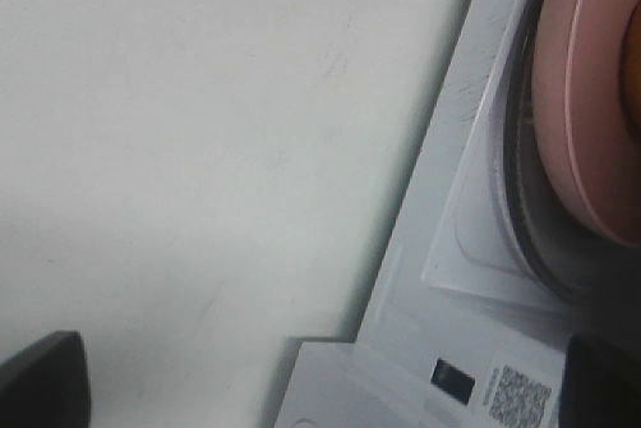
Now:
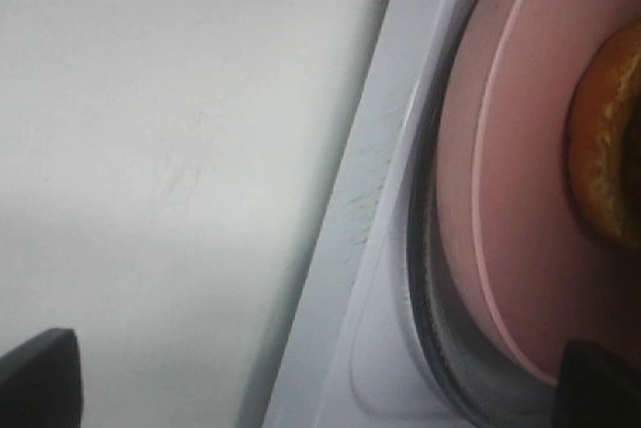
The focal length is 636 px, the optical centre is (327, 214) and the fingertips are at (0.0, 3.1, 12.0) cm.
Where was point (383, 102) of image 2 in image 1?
[488, 14]
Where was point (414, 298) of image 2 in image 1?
[506, 172]
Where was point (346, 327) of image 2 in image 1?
[454, 187]
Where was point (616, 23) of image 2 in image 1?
out of view
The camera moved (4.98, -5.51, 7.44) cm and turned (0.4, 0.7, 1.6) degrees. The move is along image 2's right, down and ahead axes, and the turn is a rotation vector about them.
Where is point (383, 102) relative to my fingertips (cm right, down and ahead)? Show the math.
In image 1: (488, 14)
Lens distortion: small
With the camera's turn undone = (488, 14) rotated by (-0.4, -0.7, -1.6) degrees = (474, 15)
Parallax in x = 474 - 383 = 91 px
Pixels from centre = 474 - 327 = 147 px
Depth = (focal length * move right - pixels from centre * move ahead) / parallax = (636 * 4.98 - 147 * 7.44) / 91 = (3167.28 - 1093.68) / 91 = 2073.6 / 91 = 22.8 cm
Right of the camera = (x - centre x) * depth / focal length = (383 - 327) * 22.8 / 636 = 2.0 cm
Down from the camera = (y - centre y) * depth / focal length = (102 - 214) * 22.8 / 636 = -4.0 cm
Offset = (right, down, depth) - fingertips = (2.0, -4.0, 22.8) - (0.0, 3.1, 12.0) = (2.0, -7.1, 10.8) cm
Would the fingertips close on that exact spot? no
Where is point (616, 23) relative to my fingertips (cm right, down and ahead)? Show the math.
In image 1: out of view, so can't triangulate
Depth by eye: about 26.6 cm
Right of the camera: about 11.9 cm
Down from the camera: about -7.9 cm
Offset = (right, down, depth) - fingertips = (11.9, -7.9, 26.6) - (0.0, 3.1, 12.0) = (11.9, -11.0, 14.6) cm
Would the fingertips close on that exact spot? no
